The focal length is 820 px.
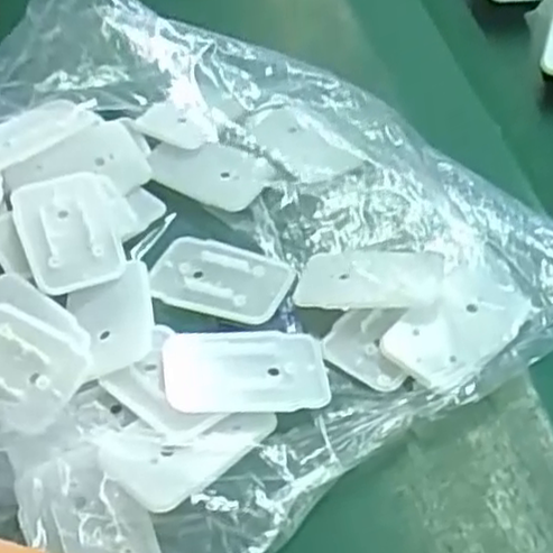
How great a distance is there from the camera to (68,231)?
408mm

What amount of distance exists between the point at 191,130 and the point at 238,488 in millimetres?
224

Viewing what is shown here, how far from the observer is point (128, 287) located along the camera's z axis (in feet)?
1.30

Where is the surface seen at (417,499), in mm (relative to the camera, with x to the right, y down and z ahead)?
(56, 89, 323)

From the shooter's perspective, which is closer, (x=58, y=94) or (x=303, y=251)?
(x=303, y=251)

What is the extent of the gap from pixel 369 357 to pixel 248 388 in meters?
0.06

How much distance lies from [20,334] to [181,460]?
0.341 feet

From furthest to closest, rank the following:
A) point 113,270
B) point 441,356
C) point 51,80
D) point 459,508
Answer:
point 51,80 → point 113,270 → point 441,356 → point 459,508

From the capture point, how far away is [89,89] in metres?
0.47

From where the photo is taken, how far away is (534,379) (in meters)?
0.35

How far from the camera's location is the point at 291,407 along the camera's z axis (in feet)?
1.14

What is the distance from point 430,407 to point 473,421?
22 millimetres

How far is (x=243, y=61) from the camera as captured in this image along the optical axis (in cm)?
40.8

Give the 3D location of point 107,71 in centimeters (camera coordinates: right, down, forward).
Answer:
(-9.6, -11.6, 47.9)

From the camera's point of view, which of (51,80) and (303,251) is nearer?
(303,251)

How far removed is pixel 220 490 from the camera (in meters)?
0.32

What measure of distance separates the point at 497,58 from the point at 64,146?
29.0 centimetres

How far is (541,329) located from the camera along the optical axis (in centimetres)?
35.8

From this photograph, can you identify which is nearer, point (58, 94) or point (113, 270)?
point (113, 270)

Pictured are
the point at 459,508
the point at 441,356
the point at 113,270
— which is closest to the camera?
the point at 459,508

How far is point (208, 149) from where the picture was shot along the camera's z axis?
446 millimetres

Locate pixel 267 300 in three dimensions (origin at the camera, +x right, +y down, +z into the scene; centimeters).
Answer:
(-0.4, 1.1, 38.8)

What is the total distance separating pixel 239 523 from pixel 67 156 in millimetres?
215
